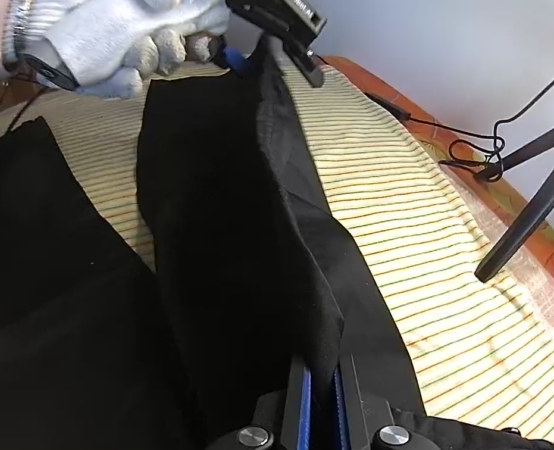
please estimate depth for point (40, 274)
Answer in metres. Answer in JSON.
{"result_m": 0.200}
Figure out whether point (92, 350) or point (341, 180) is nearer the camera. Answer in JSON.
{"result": "point (92, 350)"}
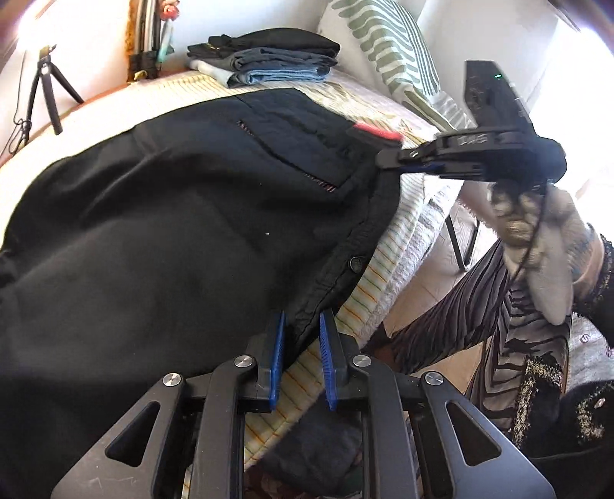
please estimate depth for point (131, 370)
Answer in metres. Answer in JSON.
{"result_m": 0.073}
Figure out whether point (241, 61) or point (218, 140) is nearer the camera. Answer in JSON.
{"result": "point (218, 140)"}
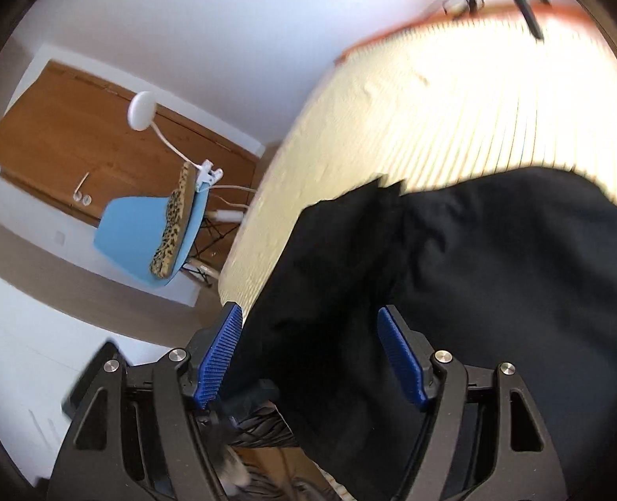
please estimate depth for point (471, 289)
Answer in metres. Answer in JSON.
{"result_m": 0.137}
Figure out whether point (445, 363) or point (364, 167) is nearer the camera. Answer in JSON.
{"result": "point (445, 363)"}
